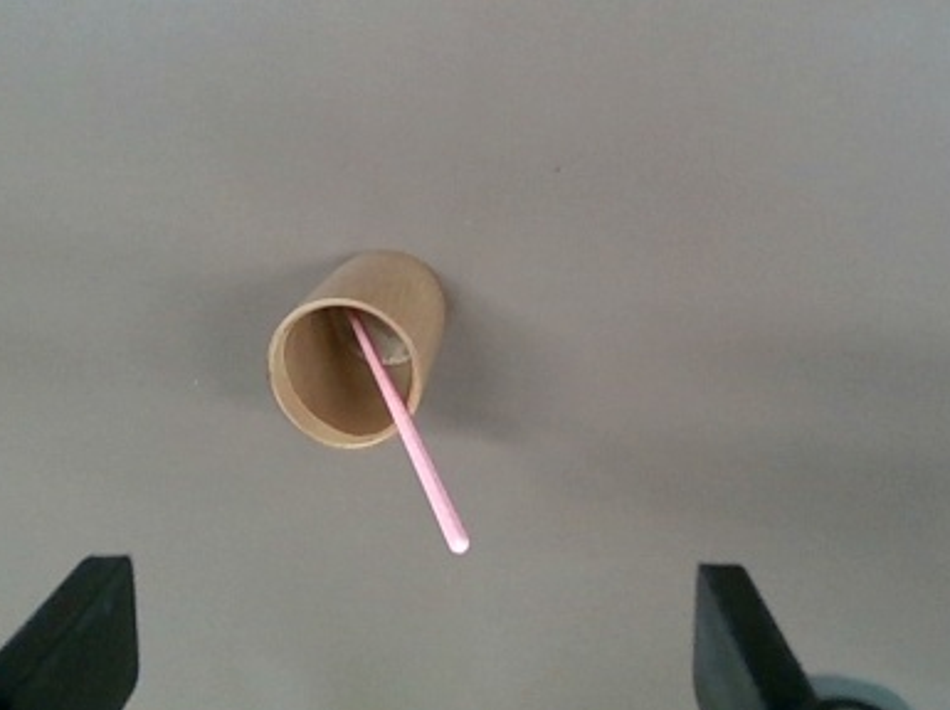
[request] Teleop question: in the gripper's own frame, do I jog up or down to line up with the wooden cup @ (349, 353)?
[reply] down
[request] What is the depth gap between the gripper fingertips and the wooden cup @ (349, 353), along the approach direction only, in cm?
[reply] 41.6 centimetres
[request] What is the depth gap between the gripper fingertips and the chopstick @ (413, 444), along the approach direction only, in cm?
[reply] 29.8 centimetres
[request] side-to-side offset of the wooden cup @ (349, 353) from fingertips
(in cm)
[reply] left 6.9 centimetres
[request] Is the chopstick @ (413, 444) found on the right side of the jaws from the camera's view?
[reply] nope
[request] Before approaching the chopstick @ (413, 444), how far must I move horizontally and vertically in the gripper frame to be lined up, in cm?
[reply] left 2.3 centimetres, then down 7.7 centimetres
